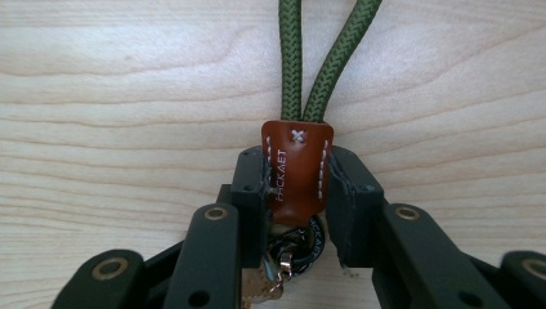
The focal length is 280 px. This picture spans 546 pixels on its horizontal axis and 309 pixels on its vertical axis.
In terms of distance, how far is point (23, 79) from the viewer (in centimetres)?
11.7

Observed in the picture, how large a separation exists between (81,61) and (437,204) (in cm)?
15.5

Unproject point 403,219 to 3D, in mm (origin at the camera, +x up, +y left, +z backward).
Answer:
(-16, -32, -68)

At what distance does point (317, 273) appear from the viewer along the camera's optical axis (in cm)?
11.7

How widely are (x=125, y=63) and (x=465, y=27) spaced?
5.18 inches

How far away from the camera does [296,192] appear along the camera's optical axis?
0.284 feet

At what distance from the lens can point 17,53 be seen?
0.379ft

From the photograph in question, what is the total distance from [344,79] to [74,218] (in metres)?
0.129

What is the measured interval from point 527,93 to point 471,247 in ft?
0.205

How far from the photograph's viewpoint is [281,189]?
0.286 feet

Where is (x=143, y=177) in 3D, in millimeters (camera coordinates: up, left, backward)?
(-10, 54, -118)

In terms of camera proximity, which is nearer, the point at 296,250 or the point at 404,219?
the point at 404,219

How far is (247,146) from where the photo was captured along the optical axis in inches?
4.45

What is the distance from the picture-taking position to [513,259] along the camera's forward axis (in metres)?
0.058

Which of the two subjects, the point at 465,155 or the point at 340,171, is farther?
the point at 465,155

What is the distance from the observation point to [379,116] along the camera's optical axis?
10.8 centimetres

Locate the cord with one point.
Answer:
(335, 62)

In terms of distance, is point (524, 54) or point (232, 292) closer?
point (232, 292)
